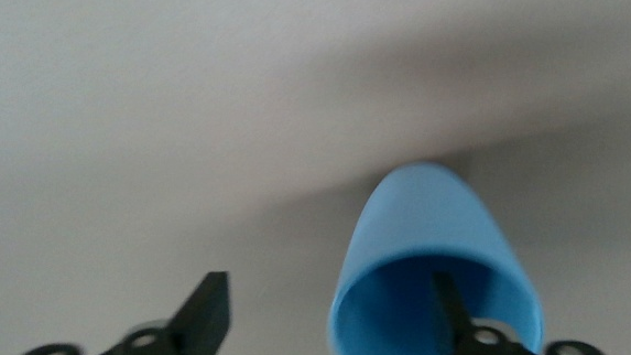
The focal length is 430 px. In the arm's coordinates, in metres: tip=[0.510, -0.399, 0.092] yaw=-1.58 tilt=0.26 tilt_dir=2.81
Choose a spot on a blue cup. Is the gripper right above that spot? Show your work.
Blue cup: at (424, 225)
Spot straight below the gripper: (329, 287)
Gap right in the picture ≈ 0.037 m
Gap up in the picture ≈ 0.016 m
Picture right, in the arm's axes = (cos(yaw), sin(yaw)) = (cos(-1.58), sin(-1.58)) = (-0.009, -1.000)
Picture up, in the arm's axes = (-sin(yaw), cos(yaw)) = (1.000, -0.009)
Move = gap right × picture right + gap up × picture up = 0.037 × (-0.009, -1.000) + 0.016 × (1.000, -0.009) = (0.016, -0.037) m
Goal = tip + move = (0.510, -0.399) + (0.016, -0.037) = (0.526, -0.436) m
Length of the move = √(0.016² + (-0.037)²) = 0.040 m
Lined up (within 0.02 m)? 0.040 ≥ 0.02, so no
